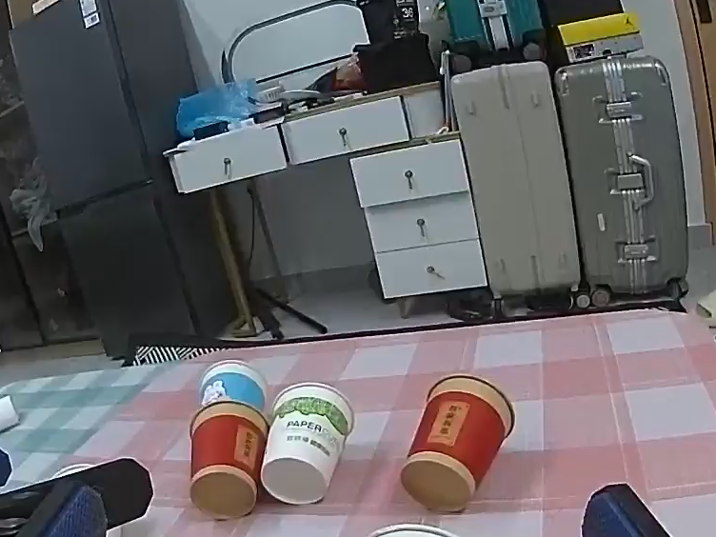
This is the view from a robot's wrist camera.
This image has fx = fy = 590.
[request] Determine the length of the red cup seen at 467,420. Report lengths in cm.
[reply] 10.2 centimetres
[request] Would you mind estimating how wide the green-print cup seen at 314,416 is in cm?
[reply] 5.9 centimetres
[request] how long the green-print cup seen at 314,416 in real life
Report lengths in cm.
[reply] 10.2 centimetres
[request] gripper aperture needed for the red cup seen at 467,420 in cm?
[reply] 5.8 centimetres
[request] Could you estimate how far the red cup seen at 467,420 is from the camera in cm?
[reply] 40.6 centimetres
